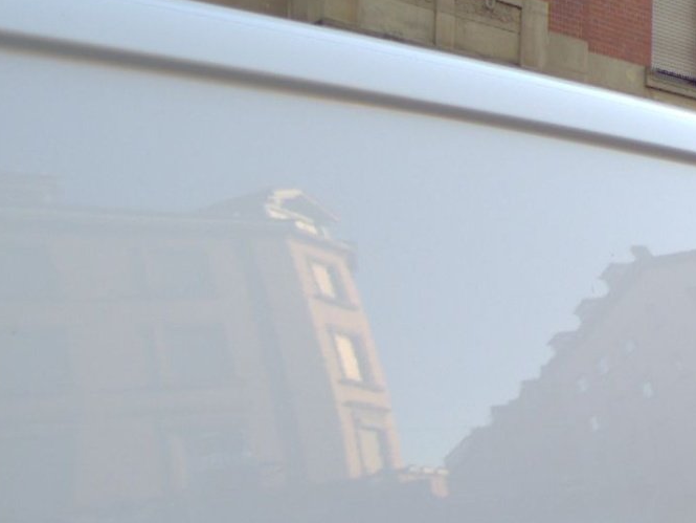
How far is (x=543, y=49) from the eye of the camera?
137 centimetres

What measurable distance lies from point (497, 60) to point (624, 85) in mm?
216

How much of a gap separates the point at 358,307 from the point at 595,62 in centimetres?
51

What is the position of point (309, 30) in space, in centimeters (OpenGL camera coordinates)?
(-4, 27, -137)

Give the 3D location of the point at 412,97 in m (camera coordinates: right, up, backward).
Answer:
(0.08, 0.19, -1.33)

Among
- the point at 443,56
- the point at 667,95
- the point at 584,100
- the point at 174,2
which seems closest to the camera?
the point at 174,2

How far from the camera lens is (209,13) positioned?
1.29 m

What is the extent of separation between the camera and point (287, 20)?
133cm

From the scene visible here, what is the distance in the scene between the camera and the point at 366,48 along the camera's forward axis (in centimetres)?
145

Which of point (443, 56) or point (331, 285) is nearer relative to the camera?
point (331, 285)

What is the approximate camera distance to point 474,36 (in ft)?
4.43

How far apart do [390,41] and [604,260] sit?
15.0 inches

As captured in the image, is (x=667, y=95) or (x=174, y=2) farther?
(x=667, y=95)

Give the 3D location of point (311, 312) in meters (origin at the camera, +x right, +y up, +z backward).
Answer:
(-0.04, -0.05, -1.17)

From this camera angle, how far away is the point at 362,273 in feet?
3.99

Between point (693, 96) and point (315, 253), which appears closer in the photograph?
point (315, 253)

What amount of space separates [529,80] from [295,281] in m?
0.45

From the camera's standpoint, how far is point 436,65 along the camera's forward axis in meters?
1.54

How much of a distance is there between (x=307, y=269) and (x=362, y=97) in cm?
22

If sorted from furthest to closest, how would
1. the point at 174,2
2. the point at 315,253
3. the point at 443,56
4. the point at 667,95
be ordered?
1. the point at 667,95
2. the point at 443,56
3. the point at 174,2
4. the point at 315,253

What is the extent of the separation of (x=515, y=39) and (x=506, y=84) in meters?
0.27

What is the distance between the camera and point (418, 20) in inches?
50.8

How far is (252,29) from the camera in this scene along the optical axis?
1213 millimetres
